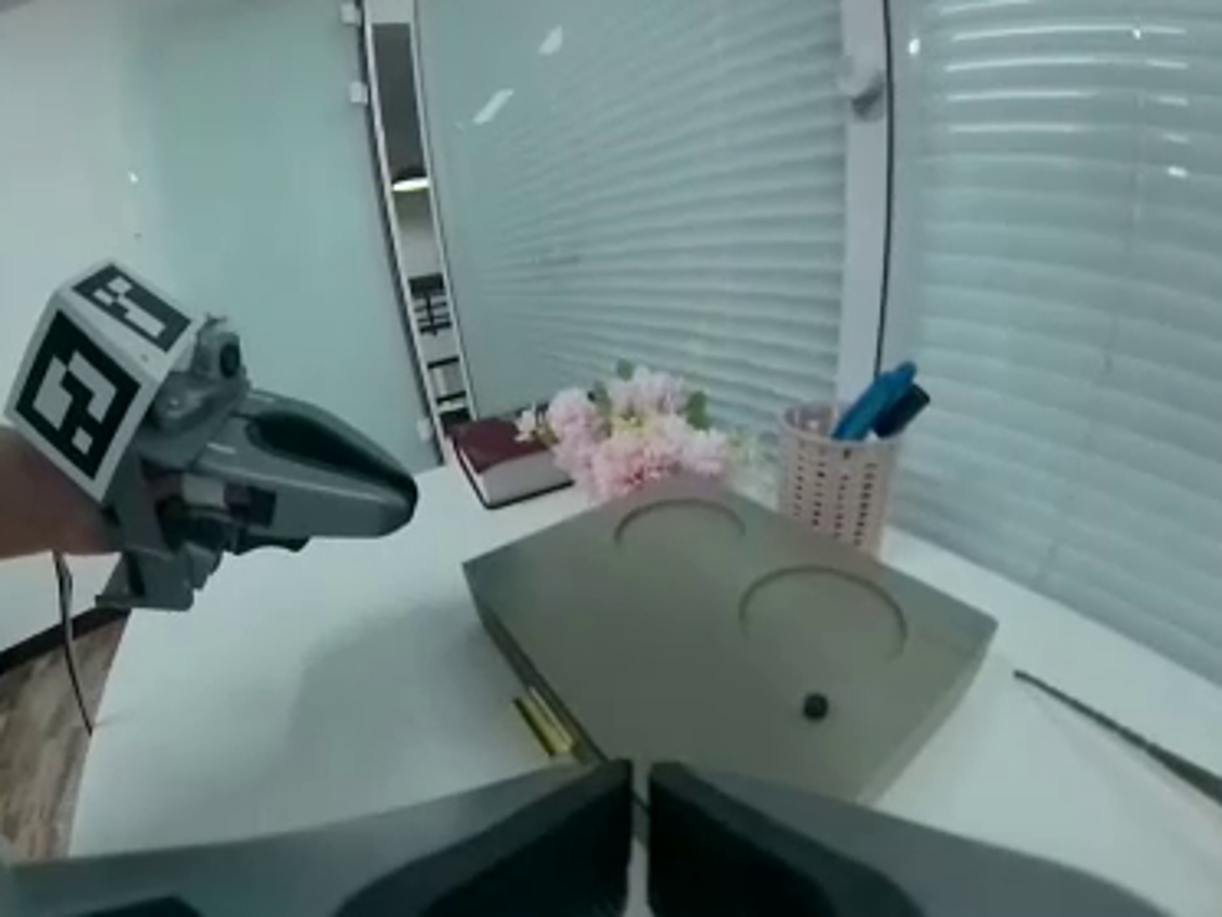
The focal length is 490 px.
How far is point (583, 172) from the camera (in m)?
0.58
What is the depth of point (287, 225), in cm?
148.8
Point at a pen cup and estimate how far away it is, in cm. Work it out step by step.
Location: (832, 484)
Endpoints: (784, 464), (887, 485)
Apparent size = √((887 - 784)² + (485 - 464)²) = 105 px
Real size ≈ 7.0 cm
Depth = focal length × real size / apparent size = 490 × 7.0 / 105 = 32.7 cm
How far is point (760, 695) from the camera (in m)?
0.20
